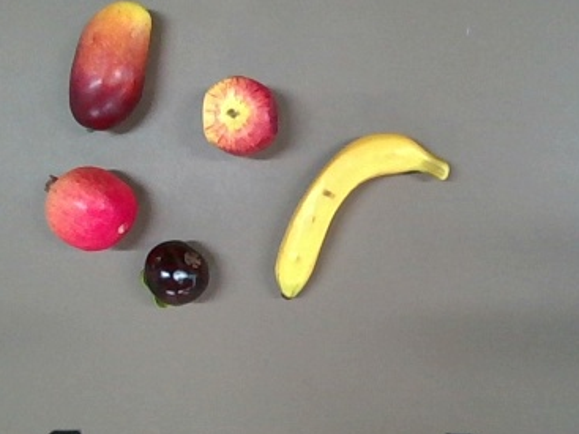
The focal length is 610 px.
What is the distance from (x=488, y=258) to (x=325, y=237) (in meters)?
0.155

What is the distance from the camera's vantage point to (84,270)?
0.617 m

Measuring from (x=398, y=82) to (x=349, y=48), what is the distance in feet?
0.185

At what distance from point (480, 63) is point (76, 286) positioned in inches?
17.64

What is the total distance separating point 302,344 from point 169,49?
12.35 inches

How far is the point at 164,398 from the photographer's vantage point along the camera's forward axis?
61.5 centimetres

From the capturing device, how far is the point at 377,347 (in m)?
0.588

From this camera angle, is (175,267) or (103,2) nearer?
(175,267)

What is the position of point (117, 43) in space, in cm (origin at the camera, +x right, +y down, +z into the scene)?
(-15.3, -15.4, 55.0)

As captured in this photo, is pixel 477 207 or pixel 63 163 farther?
pixel 63 163

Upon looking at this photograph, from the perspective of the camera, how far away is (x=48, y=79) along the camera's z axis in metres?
0.611

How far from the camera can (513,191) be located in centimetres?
56.6

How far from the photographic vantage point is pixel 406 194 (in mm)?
578

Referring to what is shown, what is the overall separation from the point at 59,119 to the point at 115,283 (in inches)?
6.78

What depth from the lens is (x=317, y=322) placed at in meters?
0.593

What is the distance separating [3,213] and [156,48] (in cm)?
22.9

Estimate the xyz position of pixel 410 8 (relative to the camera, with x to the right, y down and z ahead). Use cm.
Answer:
(11.3, -19.3, 56.9)

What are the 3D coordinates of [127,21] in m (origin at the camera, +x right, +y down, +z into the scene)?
(-0.145, -0.175, 0.554)

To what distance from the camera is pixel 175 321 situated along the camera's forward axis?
1.999ft

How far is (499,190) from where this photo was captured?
1.863 ft
